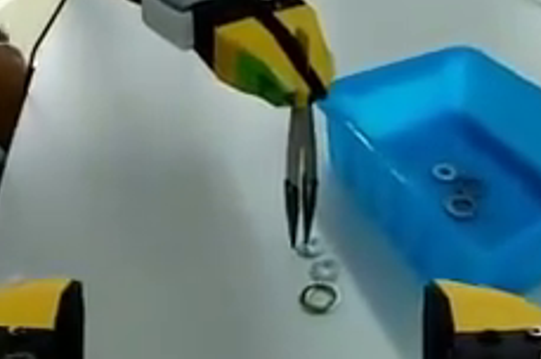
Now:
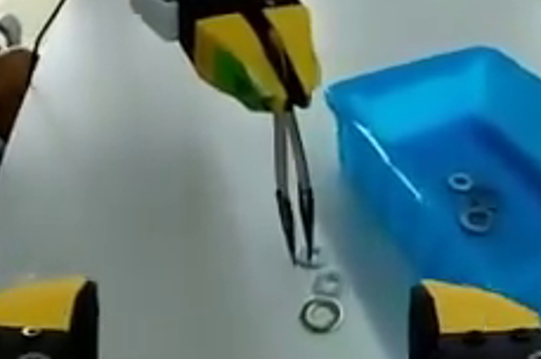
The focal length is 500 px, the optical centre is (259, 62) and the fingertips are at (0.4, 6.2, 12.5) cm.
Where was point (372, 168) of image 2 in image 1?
[360, 163]
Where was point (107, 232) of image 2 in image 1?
[109, 234]
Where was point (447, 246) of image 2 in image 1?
[434, 232]
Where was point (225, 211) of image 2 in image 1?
[225, 206]
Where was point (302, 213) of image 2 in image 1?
[304, 202]
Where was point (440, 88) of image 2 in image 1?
[422, 87]
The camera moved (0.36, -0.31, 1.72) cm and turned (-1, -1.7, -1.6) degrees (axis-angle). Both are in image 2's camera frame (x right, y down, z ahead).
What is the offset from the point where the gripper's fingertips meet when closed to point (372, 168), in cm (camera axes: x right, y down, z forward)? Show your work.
Same point in image 1: (360, 163)
Lens distortion: too large to triangulate
Depth ≈ 24.5 cm
Right of the camera ≈ 5.7 cm
Down from the camera ≈ 5.4 cm
From the fingertips = (right, down, depth) - fingertips = (5.7, 5.4, 24.5) - (0.4, 6.2, 12.5) = (5.3, -0.8, 12.0) cm
Between the fingers? no
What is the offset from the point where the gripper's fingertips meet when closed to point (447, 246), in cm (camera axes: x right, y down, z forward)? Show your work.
Same point in image 1: (434, 232)
Lens distortion: too large to triangulate
Depth ≈ 17.7 cm
Right of the camera ≈ 7.4 cm
Down from the camera ≈ 7.3 cm
From the fingertips = (right, down, depth) - fingertips = (7.4, 7.3, 17.7) - (0.4, 6.2, 12.5) = (7.0, 1.1, 5.2) cm
Between the fingers? no
